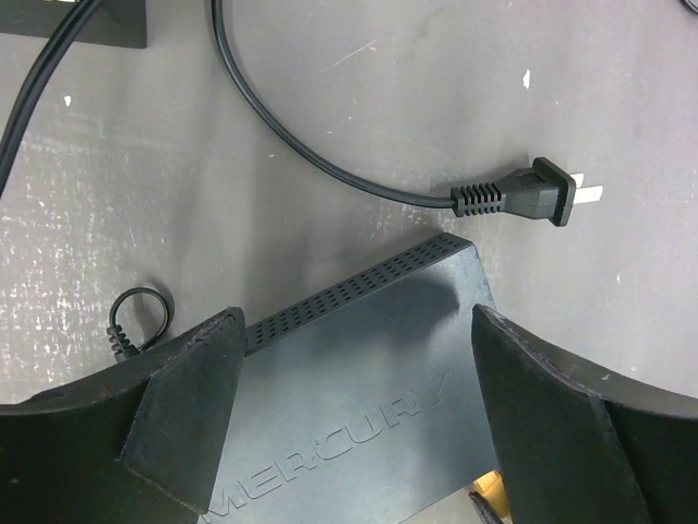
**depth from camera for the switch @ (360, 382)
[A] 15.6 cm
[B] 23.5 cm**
A

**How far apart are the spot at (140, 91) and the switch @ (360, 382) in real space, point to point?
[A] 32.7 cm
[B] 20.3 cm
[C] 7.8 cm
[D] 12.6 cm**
D

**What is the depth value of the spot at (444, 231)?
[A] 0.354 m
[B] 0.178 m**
B

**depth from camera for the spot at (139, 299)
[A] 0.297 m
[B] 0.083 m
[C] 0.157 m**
C

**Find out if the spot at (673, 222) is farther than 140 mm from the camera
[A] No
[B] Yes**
B

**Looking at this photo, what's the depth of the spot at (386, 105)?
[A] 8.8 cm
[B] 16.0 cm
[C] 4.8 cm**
B

